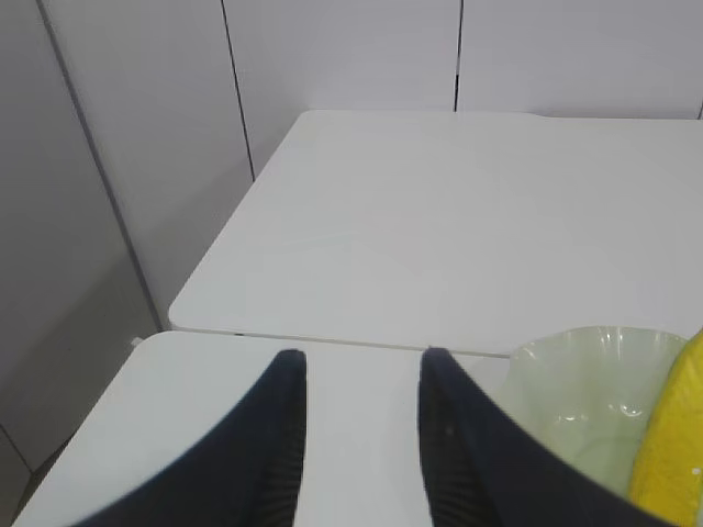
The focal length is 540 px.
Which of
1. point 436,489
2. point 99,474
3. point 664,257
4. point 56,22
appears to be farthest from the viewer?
point 56,22

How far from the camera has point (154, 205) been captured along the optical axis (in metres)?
1.17

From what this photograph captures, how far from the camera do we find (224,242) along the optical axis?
64.3 cm

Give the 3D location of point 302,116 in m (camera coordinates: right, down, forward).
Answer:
(-0.088, -0.231, 0.970)

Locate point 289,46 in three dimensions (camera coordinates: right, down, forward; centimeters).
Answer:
(-10.6, -33.7, 92.0)

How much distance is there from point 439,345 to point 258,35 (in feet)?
2.17

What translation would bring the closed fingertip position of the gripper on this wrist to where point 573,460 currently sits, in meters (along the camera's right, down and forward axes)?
(0.155, 0.117, 0.267)

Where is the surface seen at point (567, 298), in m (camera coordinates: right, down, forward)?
(0.211, 0.051, 0.531)

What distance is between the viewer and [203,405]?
443 mm

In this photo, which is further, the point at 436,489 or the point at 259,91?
the point at 259,91

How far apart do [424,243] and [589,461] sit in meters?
0.29

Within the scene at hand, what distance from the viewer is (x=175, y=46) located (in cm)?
95.0

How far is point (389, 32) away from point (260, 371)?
62.9cm

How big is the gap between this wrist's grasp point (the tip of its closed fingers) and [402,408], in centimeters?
32.8

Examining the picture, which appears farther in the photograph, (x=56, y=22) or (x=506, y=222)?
(x=56, y=22)

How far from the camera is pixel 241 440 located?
0.264 feet

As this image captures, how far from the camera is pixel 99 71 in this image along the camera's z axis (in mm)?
1002

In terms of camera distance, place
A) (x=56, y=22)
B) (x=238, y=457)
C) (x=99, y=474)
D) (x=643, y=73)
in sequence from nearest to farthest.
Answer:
(x=238, y=457), (x=99, y=474), (x=643, y=73), (x=56, y=22)

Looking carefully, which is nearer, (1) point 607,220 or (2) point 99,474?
(2) point 99,474

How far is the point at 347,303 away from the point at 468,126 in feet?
1.57

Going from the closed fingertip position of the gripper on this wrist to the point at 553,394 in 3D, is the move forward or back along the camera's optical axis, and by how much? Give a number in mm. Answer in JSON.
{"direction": "forward", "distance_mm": 287}

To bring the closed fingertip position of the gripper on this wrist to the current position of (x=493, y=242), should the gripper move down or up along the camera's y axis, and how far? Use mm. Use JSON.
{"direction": "up", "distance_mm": 39}

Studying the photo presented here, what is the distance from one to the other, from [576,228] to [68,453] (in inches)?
21.73

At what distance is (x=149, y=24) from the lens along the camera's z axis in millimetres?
934

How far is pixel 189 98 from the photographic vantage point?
3.294 ft

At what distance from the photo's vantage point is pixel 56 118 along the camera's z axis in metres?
1.00

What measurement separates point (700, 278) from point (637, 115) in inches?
17.68
